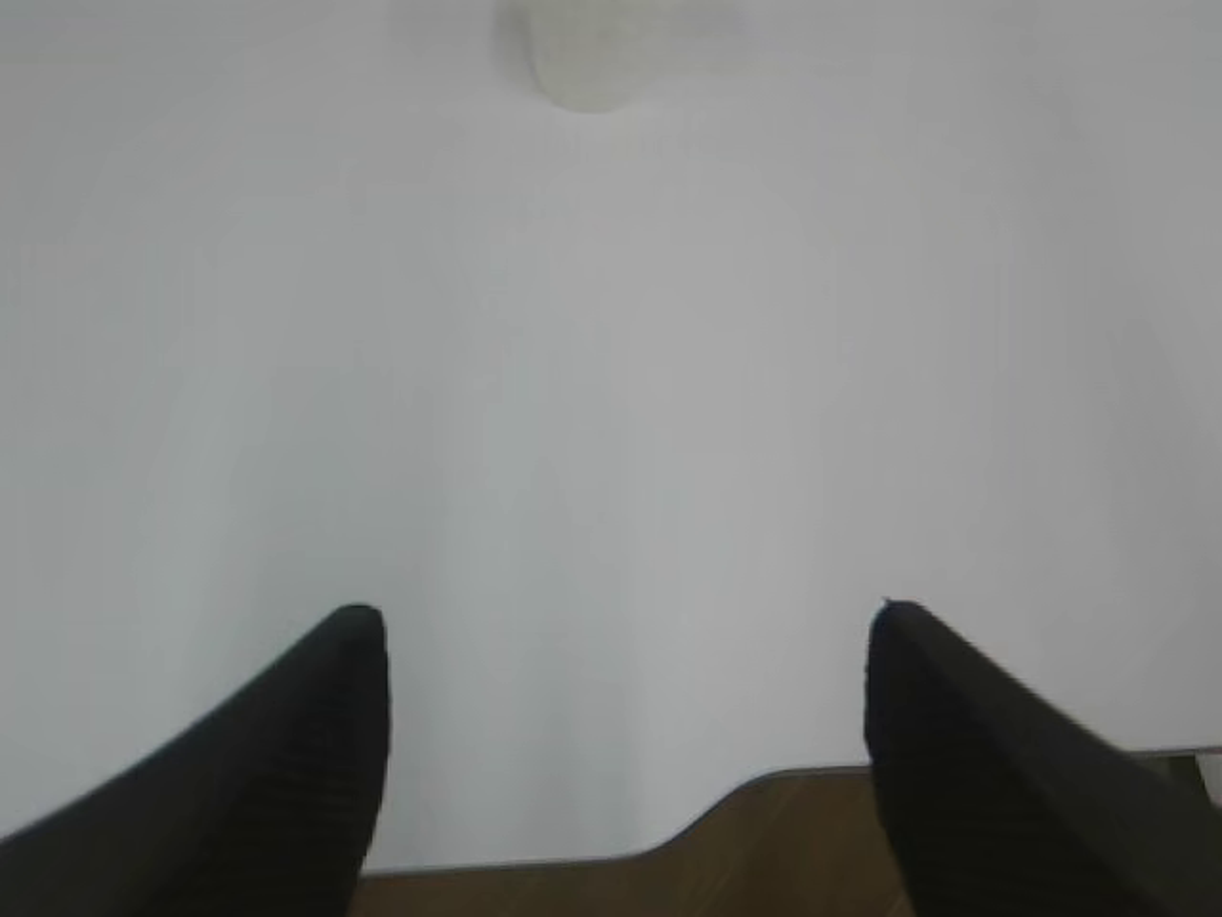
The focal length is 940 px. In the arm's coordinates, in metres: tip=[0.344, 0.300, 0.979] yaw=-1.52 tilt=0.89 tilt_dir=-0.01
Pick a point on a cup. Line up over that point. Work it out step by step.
Cup: at (594, 54)
Going straight down, the gripper lands at: (565, 852)
Offset right in the picture: about 0.000 m
Offset up in the picture: about 0.320 m
Picture right, in the arm's axes = (cos(yaw), sin(yaw)) = (cos(-1.52), sin(-1.52)) = (0.051, -0.999)
Picture up, in the arm's axes = (-sin(yaw), cos(yaw)) = (0.999, 0.051)
Move = offset right * picture right + offset up * picture up = 0.000 * (0.051, -0.999) + 0.320 * (0.999, 0.051) = (0.320, 0.016) m
Target = tip + move = (0.344, 0.300) + (0.320, 0.016) = (0.664, 0.316) m
Length of the move = sqrt(0.320^2 + 0.016^2) = 0.320 m
Lined up to begin with (within 0.02 m)? 0.320 >= 0.02, so no
